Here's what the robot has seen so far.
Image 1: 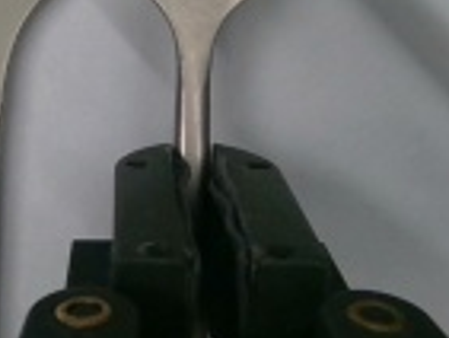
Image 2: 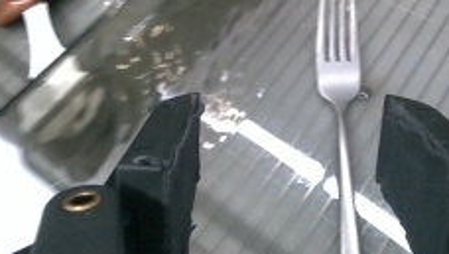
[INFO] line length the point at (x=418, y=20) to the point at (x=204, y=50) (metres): 0.127
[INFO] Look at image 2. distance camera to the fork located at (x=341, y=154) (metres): 0.210
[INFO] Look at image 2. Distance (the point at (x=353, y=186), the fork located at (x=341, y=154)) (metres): 0.016
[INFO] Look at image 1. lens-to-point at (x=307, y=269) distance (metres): 0.074
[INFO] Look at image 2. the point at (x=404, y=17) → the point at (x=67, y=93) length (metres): 0.191
